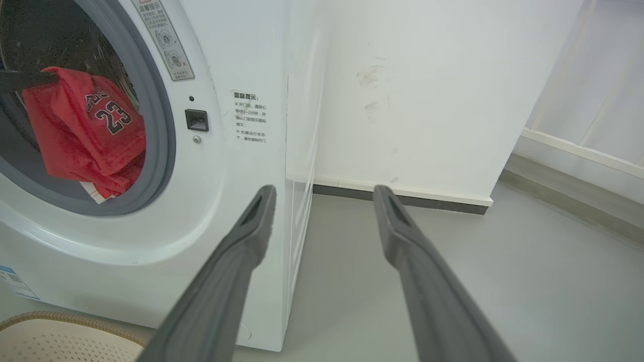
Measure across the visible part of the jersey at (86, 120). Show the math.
Physical size ≈ 16.3 cm
Opposite edges: (69, 69), (112, 197)
Apparent size = √((112 − 69)² + (197 − 69)²) = 135 px
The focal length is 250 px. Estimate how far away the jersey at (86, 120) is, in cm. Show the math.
Distance from the camera = focal length × physical size / apparent size = 250 × 16.3 / 135 = 30.2 cm
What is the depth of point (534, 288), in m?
0.695
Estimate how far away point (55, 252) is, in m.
0.390
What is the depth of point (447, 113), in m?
0.797
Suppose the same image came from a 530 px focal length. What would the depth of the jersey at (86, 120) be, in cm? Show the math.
Distance from the camera = focal length × physical size / apparent size = 530 × 16.3 / 135 = 64.0 cm
